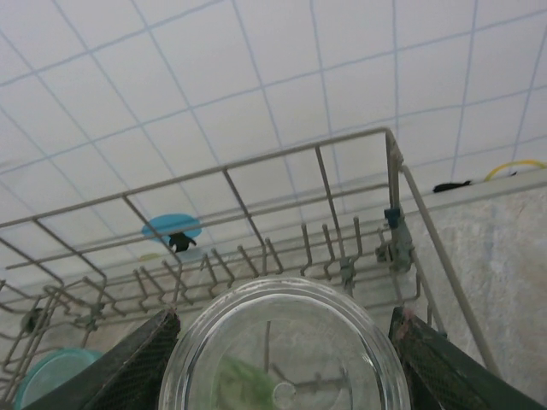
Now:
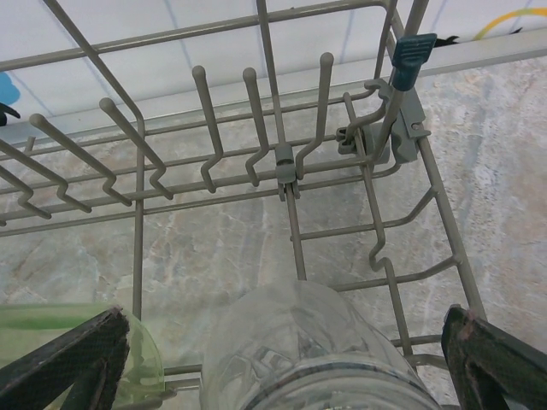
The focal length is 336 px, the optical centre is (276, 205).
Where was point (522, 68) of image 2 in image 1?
[516, 198]
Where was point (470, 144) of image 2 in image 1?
[485, 247]
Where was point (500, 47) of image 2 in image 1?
[500, 185]
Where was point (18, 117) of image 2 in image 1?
[195, 245]
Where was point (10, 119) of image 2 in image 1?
[190, 246]
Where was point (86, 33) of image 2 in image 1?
[246, 198]
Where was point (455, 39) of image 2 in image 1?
[470, 182]
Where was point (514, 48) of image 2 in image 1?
[510, 185]
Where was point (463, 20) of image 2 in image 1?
[471, 171]
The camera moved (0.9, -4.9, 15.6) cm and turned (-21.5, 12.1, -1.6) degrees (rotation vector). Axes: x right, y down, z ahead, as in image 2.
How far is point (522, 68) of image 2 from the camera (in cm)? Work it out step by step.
Same point in image 1: (516, 198)
Lens distortion: small
Corrected for the turn = (516, 198) rotated by (21.5, -12.1, 1.6) degrees = (436, 79)
Disparity in x = 436 - 522 = -86 px
Pixels from centre = 436 - 276 = 160 px
Depth = (focal length * move right - pixels from centre * move ahead) / disparity = (336 * 0.9 - 160 * 15.6) / (-86) = (302.4 - 2496) / (-86) = -2193.6 / (-86) = 25.5 cm
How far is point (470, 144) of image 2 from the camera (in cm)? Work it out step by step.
Same point in image 1: (485, 247)
Lens distortion: small
Corrected for the turn = (485, 247) rotated by (21.5, -12.1, 1.6) degrees = (400, 125)
Disparity in x = 400 - 470 = -70 px
Pixels from centre = 400 - 276 = 124 px
Depth = (focal length * move right - pixels from centre * move ahead) / disparity = (336 * 0.9 - 124 * 15.6) / (-70) = (302.4 - 1934.4) / (-70) = -1632 / (-70) = 23.3 cm
